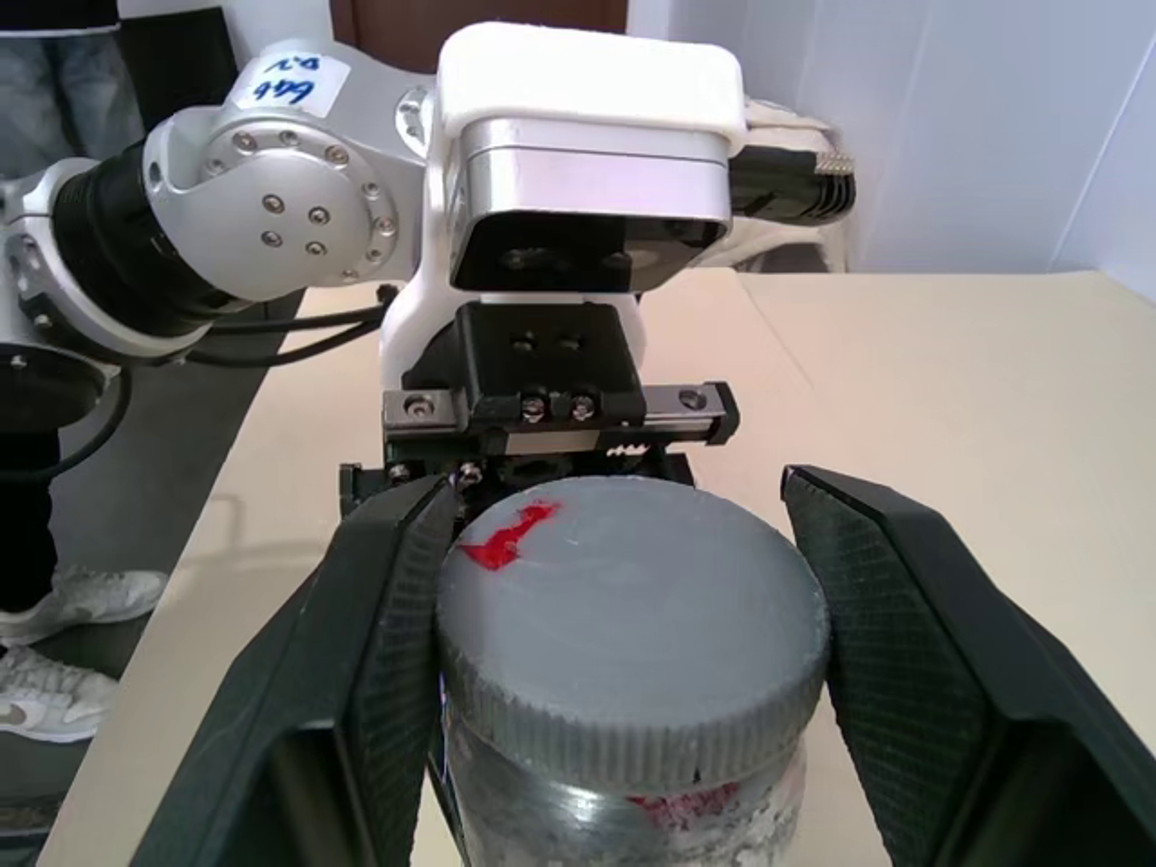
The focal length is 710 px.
> Does the width of the grey lid exceed 90 mm? Answer in JSON.
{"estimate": false}
